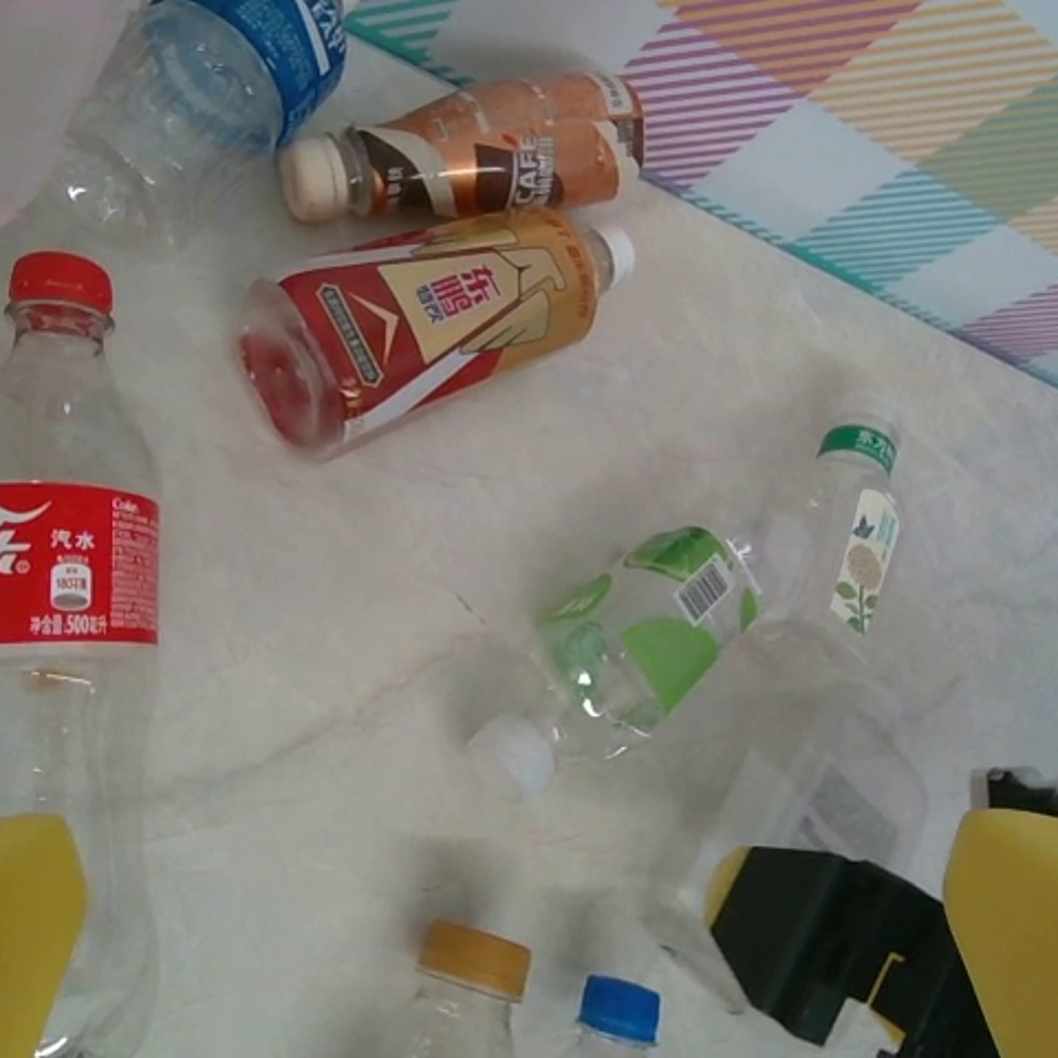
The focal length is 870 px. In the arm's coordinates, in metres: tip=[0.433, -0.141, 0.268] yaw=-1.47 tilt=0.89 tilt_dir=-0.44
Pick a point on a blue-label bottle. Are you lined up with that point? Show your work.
Blue-label bottle: pixel (210, 78)
Going straight down, the gripper lands at: (130, 805)
Gap right in the image ≈ -0.008 m (measured in the arm's xy plane; from this camera angle, the point appears right of the landing spot)
Gap up in the image ≈ 0.247 m
Image right, in the arm's axes = (cos(yaw), sin(yaw)) = (cos(-1.47), sin(-1.47)) = (0.101, -0.995)
Image up, in the arm's axes = (-sin(yaw), cos(yaw)) = (0.995, 0.101)
Move = gap right × image right + gap up × image up = -0.008 × (0.101, -0.995) + 0.247 × (0.995, 0.101) = (0.245, 0.033) m
Goal = tip + move = (0.433, -0.141) + (0.245, 0.033) = (0.678, -0.108) m
Distance to move = √(0.245² + 0.033²) = 0.247 m
Lined up (within 0.02 m)? 0.247 ≥ 0.02, so no
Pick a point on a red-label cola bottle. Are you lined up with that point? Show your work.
Red-label cola bottle: pixel (45, 618)
Going straight down, the gripper lands at: (130, 805)
Gap right in the image ≈ -0.037 m
Gap up in the image ≈ 0.051 m
Image right, in the arm's axes = (cos(yaw), sin(yaw)) = (cos(-1.47), sin(-1.47)) = (0.101, -0.995)
Image up, in the arm's axes = (-sin(yaw), cos(yaw)) = (0.995, 0.101)
Move = gap right × image right + gap up × image up = -0.037 × (0.101, -0.995) + 0.051 × (0.995, 0.101) = (0.047, 0.042) m
Goal = tip + move = (0.433, -0.141) + (0.047, 0.042) = (0.480, -0.099) m
Distance to move = √(0.047² + 0.042²) = 0.063 m
Lined up (within 0.02 m)? 0.063 ≥ 0.02, so no
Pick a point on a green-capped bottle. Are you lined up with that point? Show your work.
Green-capped bottle: pixel (849, 519)
Going straight down, the gripper lands at: (130, 805)
Gap right in the image ≈ 0.308 m
Gap up in the image ≈ 0.129 m
Image right, in the arm's axes = (cos(yaw), sin(yaw)) = (cos(-1.47), sin(-1.47)) = (0.101, -0.995)
Image up, in the arm's axes = (-sin(yaw), cos(yaw)) = (0.995, 0.101)
Move = gap right × image right + gap up × image up = 0.308 × (0.101, -0.995) + 0.129 × (0.995, 0.101) = (0.159, -0.293) m
Goal = tip + move = (0.433, -0.141) + (0.159, -0.293) = (0.592, -0.434) m
Distance to move = √(0.159² + (-0.293)²) = 0.333 m
Lined up (within 0.02 m)? 0.333 ≥ 0.02, so no
